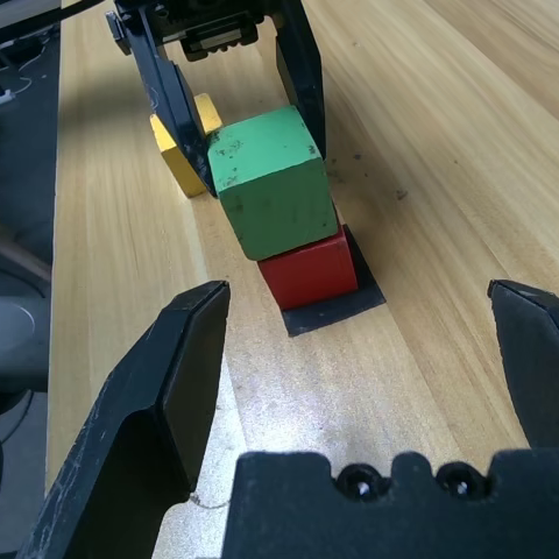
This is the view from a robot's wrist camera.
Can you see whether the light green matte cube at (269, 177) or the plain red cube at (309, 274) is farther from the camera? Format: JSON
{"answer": "plain red cube"}
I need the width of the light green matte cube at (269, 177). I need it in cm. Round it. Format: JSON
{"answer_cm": 4}
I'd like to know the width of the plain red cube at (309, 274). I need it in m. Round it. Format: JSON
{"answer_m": 0.04}
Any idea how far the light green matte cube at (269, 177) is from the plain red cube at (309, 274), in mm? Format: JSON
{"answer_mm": 56}
